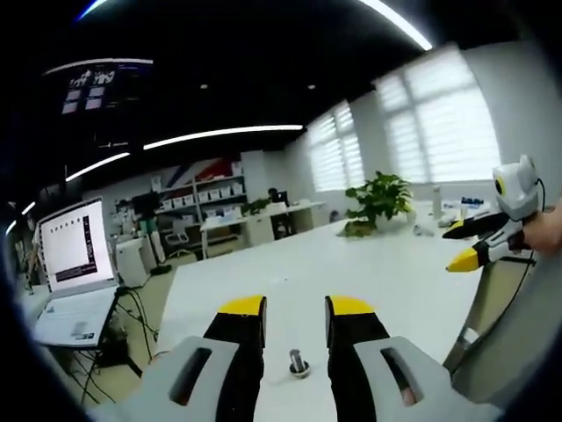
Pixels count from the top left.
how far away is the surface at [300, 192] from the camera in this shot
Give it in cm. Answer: 554cm.
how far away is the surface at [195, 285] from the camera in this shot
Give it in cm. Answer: 71cm.
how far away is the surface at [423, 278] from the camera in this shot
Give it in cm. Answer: 46cm.
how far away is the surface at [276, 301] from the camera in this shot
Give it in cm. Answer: 54cm.
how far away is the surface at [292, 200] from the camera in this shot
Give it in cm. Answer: 607cm.
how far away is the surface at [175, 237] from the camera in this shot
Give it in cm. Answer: 413cm.
